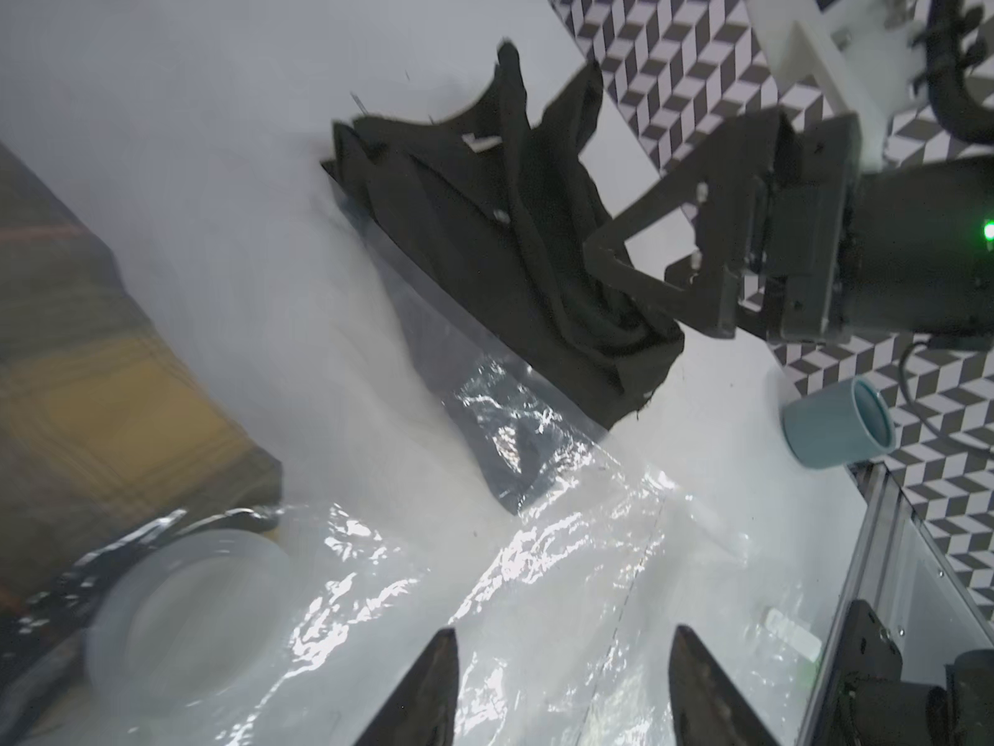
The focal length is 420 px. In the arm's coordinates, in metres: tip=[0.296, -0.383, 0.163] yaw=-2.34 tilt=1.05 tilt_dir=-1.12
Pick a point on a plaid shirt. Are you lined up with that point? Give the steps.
Plaid shirt: pixel (40, 387)
Spot straight below the gripper: (380, 620)
Gap right in the picture ≈ -0.126 m
Gap up in the picture ≈ 0.059 m
Picture right, in the arm's axes = (cos(yaw), sin(yaw)) = (cos(-2.34), sin(-2.34)) = (-0.696, -0.718)
Picture up, in the arm's axes = (-sin(yaw), cos(yaw)) = (0.718, -0.696)
Move = gap right * picture right + gap up * picture up = -0.126 * (-0.696, -0.718) + 0.059 * (0.718, -0.696) = (0.130, 0.049) m
Goal = tip + move = (0.296, -0.383) + (0.130, 0.049) = (0.426, -0.334) m
Distance to move = sqrt(0.130^2 + 0.049^2) = 0.139 m
Lined up (within 0.02 m)? 0.139 >= 0.02, so no
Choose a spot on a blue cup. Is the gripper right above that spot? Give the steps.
Blue cup: pixel (834, 423)
Spot straight below the gripper: (380, 620)
Gap right in the picture ≈ 0.383 m
Gap up in the picture ≈ 0.155 m
Picture right, in the arm's axes = (cos(yaw), sin(yaw)) = (cos(-2.34), sin(-2.34)) = (-0.696, -0.718)
Picture up, in the arm's axes = (-sin(yaw), cos(yaw)) = (0.718, -0.696)
Move = gap right * picture right + gap up * picture up = 0.383 * (-0.696, -0.718) + 0.155 * (0.718, -0.696) = (-0.155, -0.383) m
Goal = tip + move = (0.296, -0.383) + (-0.155, -0.383) = (0.141, -0.766) m
Distance to move = sqrt((-0.155)^2 + (-0.383)^2) = 0.413 m
Lined up (within 0.02 m)? 0.413 >= 0.02, so no
